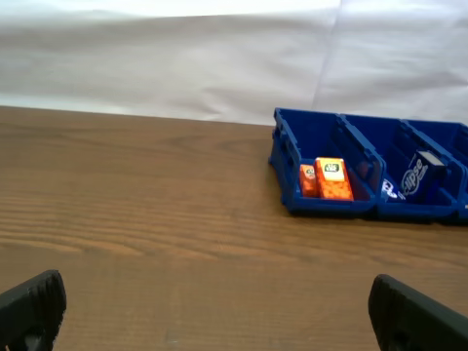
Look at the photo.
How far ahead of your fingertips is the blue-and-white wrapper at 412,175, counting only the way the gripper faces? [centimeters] 31.2 cm
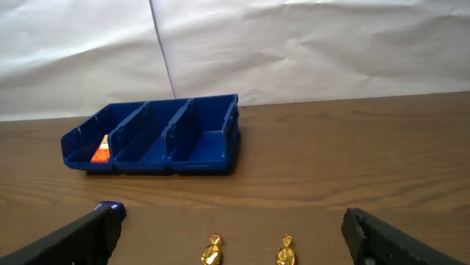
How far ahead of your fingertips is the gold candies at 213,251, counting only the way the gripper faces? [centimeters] 9.9 cm
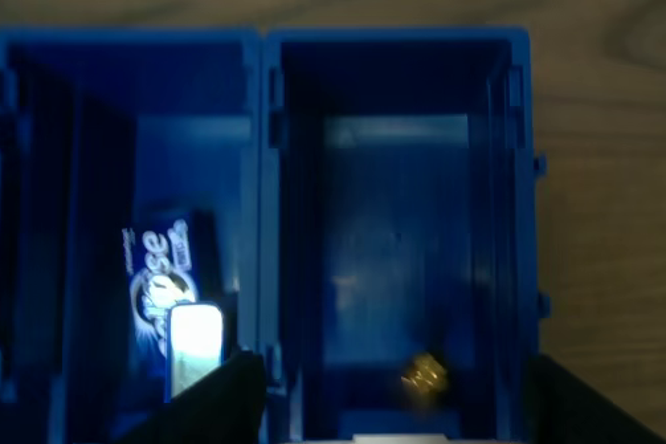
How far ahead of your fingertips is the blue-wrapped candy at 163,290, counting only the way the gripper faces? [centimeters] 8.9 cm
